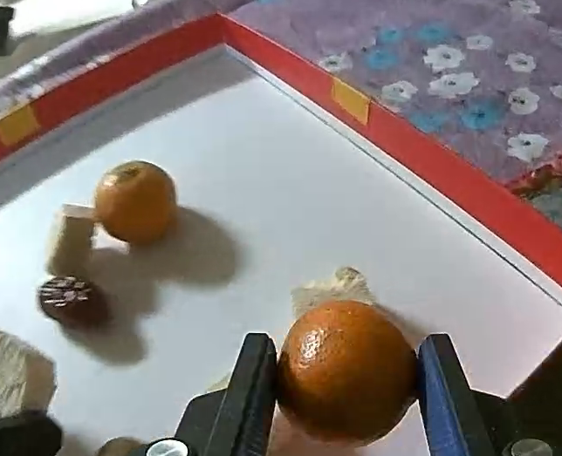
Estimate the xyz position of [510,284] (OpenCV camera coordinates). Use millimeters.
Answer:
(79, 20, 175)

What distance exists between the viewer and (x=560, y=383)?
0.151 m

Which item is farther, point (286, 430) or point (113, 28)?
point (113, 28)

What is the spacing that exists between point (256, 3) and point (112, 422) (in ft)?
0.971

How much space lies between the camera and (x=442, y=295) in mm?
178

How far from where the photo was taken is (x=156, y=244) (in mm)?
214

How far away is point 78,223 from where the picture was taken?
195 mm

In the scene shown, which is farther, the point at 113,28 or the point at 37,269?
the point at 113,28

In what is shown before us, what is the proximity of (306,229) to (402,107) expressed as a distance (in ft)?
0.310

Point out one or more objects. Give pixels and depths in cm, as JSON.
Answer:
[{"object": "orange", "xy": [346, 372], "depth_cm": 10.9}]

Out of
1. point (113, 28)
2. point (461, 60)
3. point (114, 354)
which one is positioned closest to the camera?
point (114, 354)

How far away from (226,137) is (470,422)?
0.646 ft

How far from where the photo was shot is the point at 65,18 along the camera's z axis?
7.235 feet

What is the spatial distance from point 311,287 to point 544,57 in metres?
0.207

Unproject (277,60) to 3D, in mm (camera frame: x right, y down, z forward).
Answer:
(-3, -86, 268)

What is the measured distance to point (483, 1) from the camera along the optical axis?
0.319 metres

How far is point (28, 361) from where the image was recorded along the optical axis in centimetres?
13.9

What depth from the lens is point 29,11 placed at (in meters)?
2.373
